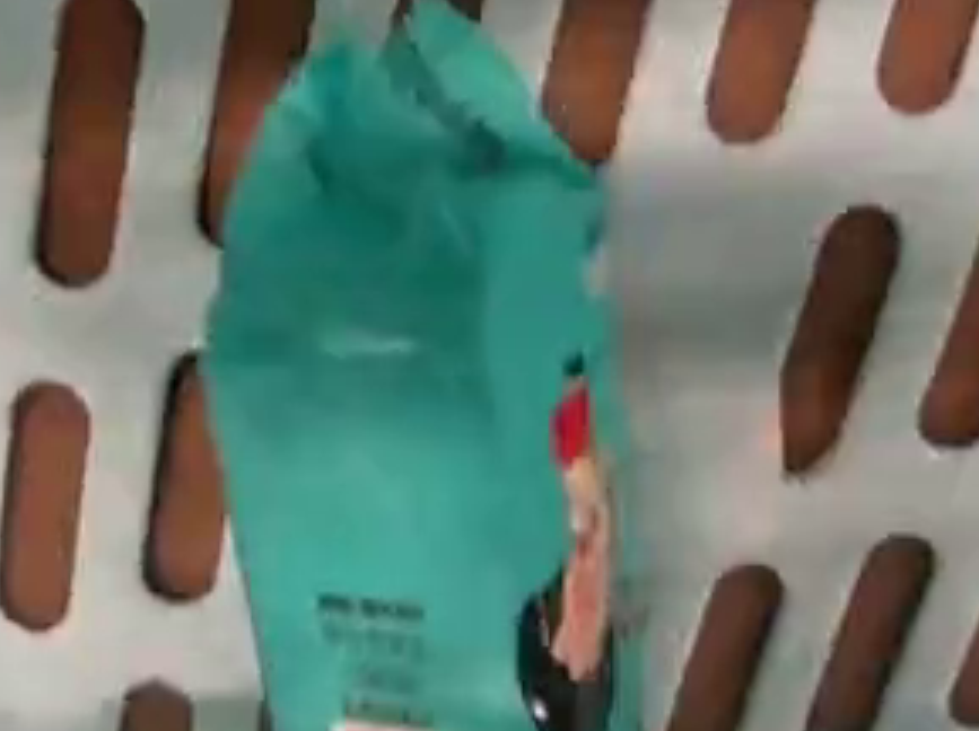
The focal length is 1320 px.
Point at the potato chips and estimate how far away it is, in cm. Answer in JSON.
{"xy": [428, 546], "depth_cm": 13.4}
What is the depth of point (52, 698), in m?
0.19
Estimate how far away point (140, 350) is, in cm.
17.1
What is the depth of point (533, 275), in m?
0.13
